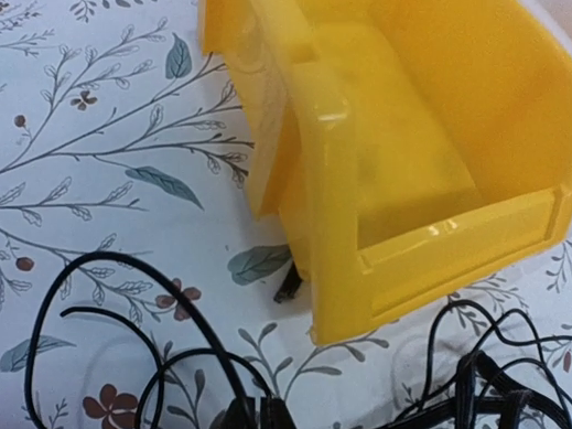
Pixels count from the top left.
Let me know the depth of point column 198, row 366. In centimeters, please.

11.7

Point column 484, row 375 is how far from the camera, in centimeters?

13.3

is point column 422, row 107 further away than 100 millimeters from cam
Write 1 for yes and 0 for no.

1

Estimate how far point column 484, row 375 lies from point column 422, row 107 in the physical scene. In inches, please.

5.2

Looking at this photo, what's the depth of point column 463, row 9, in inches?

5.6

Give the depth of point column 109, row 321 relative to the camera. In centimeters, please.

11.7

